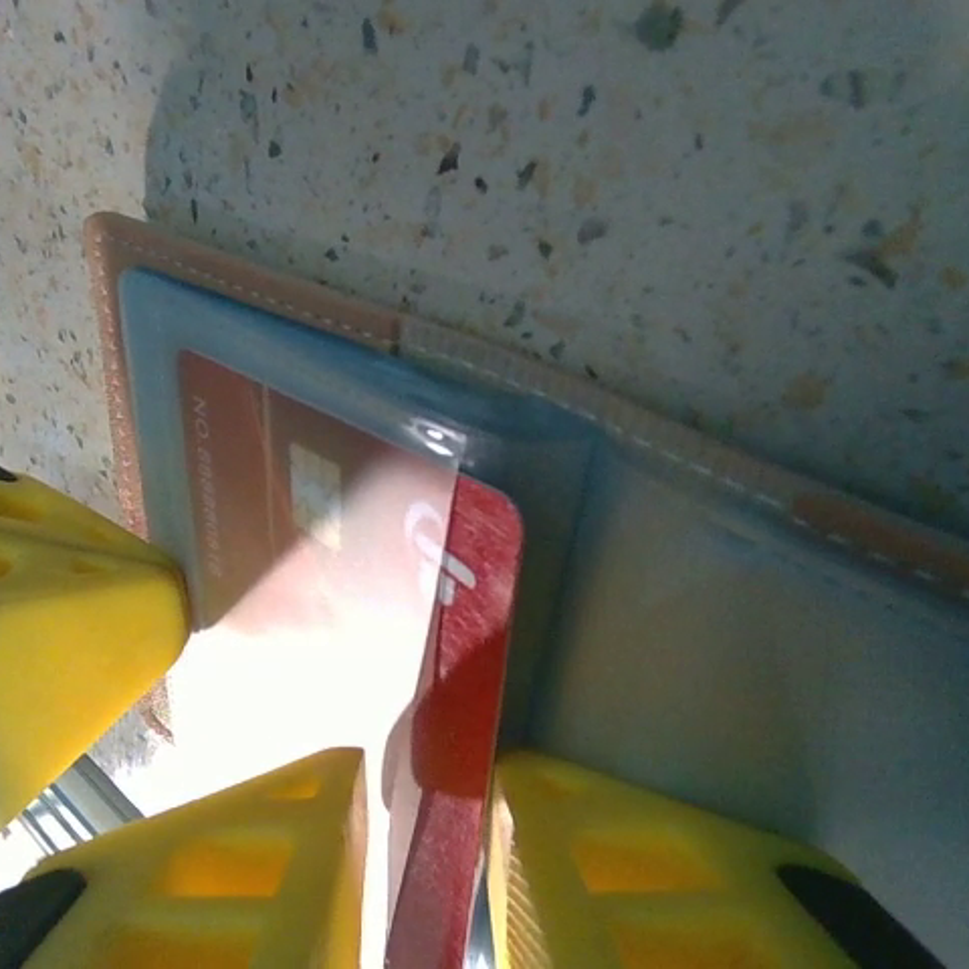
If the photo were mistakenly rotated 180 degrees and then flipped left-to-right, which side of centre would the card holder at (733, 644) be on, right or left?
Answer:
right
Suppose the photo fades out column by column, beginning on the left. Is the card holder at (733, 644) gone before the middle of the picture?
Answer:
no
